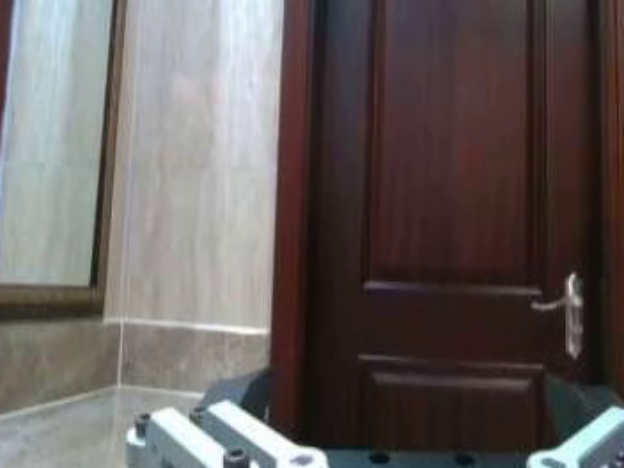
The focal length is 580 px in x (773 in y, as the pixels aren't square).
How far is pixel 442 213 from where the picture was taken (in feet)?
4.45

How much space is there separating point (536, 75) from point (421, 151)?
1.027ft

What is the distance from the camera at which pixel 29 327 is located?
1.10m

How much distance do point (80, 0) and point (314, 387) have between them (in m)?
0.93

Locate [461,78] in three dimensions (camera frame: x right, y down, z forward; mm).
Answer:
(372, -287, 1371)

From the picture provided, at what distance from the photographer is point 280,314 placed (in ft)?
4.30

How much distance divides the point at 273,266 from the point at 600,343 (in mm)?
745

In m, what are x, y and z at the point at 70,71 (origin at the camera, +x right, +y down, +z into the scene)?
(-0.594, -0.306, 1.496)

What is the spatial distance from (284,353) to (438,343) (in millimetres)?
358

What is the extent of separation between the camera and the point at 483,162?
134.3 centimetres

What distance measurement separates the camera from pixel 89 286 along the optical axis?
1303 millimetres

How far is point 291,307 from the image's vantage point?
1.30 m

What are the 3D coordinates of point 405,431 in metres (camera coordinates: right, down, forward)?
(0.221, 0.343, 1.337)

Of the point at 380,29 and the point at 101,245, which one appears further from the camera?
the point at 380,29

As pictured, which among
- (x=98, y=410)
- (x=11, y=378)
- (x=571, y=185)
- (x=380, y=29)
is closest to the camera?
(x=11, y=378)

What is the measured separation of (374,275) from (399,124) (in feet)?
0.93

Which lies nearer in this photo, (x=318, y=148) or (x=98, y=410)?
(x=98, y=410)

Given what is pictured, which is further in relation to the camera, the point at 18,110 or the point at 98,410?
the point at 18,110

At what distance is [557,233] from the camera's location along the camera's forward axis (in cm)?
128.9

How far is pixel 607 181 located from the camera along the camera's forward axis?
1189mm

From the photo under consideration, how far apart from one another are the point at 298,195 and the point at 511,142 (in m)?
0.52

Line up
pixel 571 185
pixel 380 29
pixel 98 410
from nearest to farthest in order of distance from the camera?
pixel 98 410
pixel 571 185
pixel 380 29

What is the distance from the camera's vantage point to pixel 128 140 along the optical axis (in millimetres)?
1449
